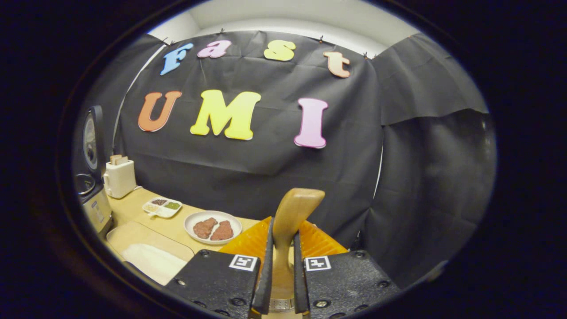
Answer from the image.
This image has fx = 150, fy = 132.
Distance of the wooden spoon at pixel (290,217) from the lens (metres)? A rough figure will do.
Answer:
0.10 metres
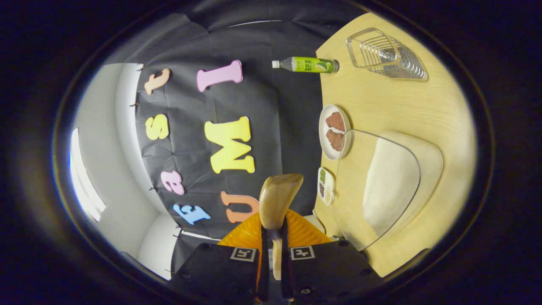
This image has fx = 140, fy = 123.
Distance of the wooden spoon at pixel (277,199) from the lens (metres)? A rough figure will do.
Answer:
0.09 metres
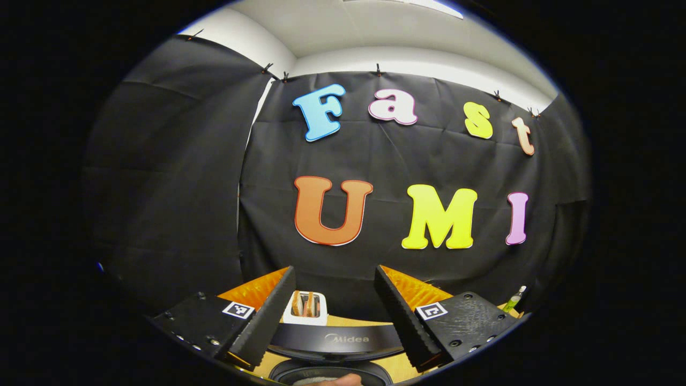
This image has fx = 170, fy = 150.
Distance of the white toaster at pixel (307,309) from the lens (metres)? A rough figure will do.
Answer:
0.37 metres
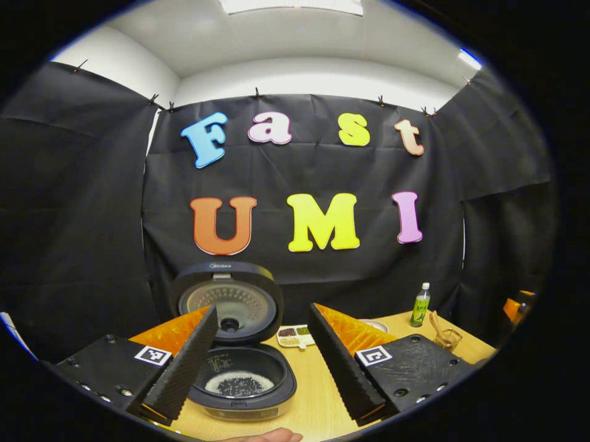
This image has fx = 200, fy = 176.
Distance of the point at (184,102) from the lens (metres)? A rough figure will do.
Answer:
0.83 metres
